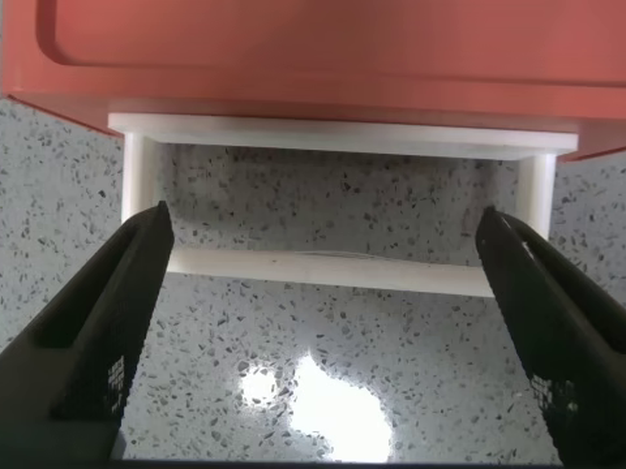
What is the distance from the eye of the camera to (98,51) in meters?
0.116

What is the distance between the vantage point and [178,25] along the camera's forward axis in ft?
0.380

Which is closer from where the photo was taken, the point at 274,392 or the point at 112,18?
the point at 112,18

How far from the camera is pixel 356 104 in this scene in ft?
0.370

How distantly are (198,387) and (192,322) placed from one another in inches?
1.23

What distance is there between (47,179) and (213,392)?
0.129 metres

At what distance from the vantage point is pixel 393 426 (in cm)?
19.5

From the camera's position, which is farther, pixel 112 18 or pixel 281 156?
pixel 281 156

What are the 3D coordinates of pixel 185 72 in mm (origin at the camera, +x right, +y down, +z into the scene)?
(-35, -45, 115)

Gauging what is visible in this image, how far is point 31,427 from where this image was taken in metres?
0.059

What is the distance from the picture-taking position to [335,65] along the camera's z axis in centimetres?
11.5

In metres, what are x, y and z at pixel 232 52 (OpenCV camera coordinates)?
(-0.022, -0.050, 0.115)

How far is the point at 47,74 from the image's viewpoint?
0.113 meters

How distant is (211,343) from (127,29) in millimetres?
135

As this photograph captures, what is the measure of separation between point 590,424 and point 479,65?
0.285 ft

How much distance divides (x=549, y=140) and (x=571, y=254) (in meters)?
0.082

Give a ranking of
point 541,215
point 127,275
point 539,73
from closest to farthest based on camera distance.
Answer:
point 127,275
point 539,73
point 541,215

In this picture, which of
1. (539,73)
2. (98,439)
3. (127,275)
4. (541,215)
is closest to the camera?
(98,439)

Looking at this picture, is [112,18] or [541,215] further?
[541,215]

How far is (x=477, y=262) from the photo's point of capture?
191 mm

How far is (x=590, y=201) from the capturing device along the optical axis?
18.9cm

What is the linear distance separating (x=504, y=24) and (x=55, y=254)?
8.02 inches

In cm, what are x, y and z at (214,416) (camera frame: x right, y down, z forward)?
(-4.7, 8.6, 19.7)
